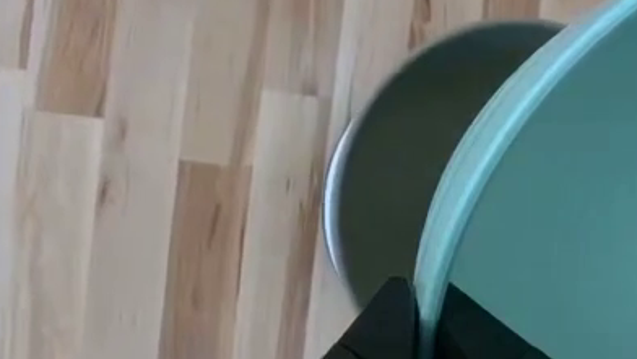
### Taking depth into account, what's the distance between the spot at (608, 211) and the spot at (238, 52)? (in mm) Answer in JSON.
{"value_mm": 264}

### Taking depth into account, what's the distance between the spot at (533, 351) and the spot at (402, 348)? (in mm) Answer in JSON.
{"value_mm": 18}

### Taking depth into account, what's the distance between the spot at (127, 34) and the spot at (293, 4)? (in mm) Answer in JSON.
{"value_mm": 101}

